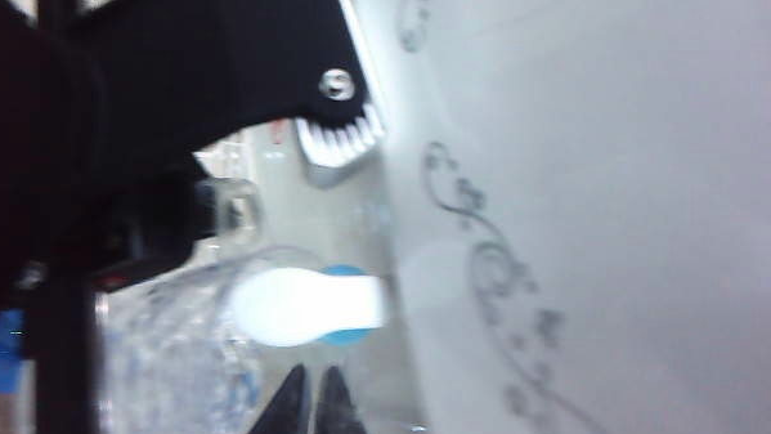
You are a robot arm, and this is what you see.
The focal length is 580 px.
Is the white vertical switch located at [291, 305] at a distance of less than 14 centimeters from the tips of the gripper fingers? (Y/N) Y
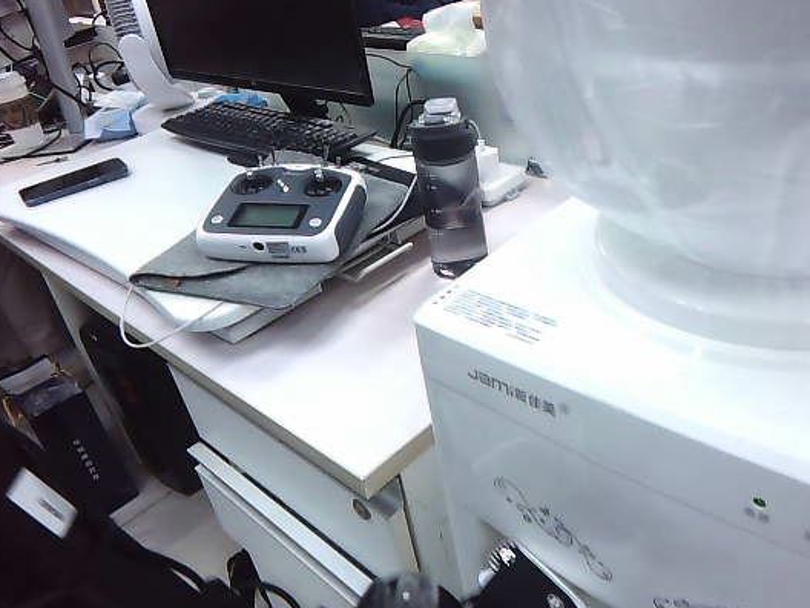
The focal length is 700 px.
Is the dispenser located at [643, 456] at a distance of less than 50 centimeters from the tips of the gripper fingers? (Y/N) Y
